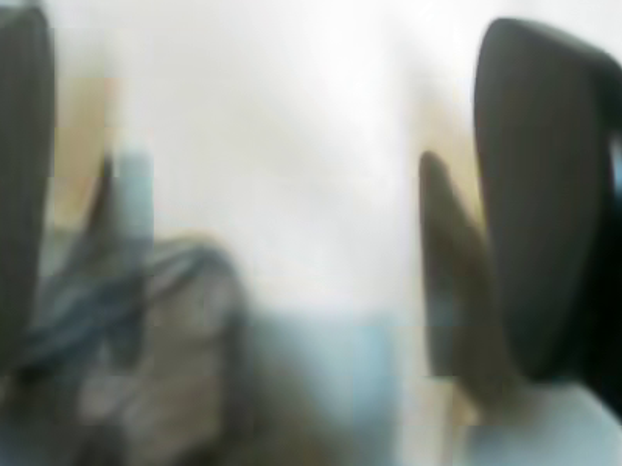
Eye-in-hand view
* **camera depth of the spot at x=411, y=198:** 18.1cm
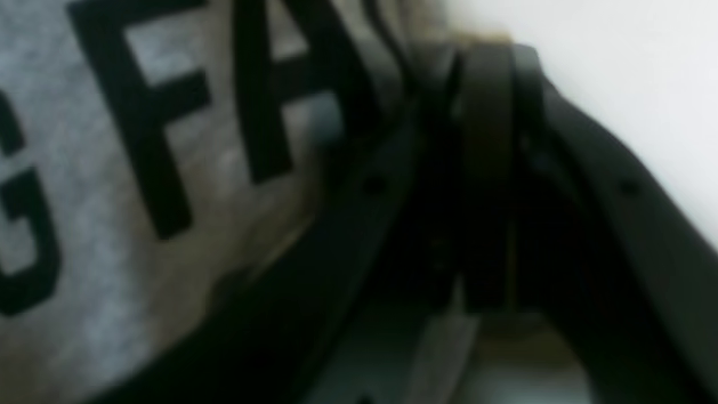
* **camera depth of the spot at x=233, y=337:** 6.6cm
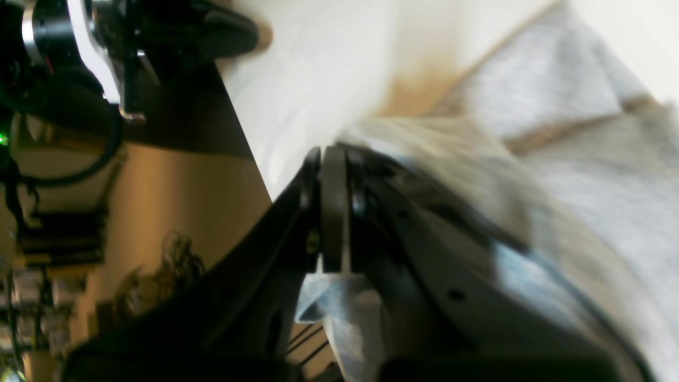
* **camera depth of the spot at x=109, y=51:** 21.9cm
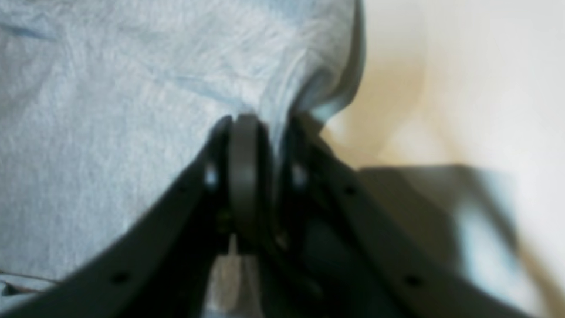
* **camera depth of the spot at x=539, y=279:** 9.5cm
